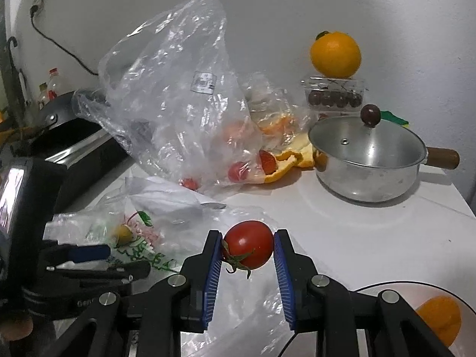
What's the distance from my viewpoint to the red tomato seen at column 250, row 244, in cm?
roughly 10.9 cm
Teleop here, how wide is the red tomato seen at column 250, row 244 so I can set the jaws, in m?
roughly 0.027 m
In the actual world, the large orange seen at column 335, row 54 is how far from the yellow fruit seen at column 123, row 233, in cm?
roughly 41.8 cm
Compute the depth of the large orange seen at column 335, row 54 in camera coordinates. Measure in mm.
roughly 343 mm
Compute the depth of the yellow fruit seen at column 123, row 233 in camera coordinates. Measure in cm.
roughly 24.1 cm
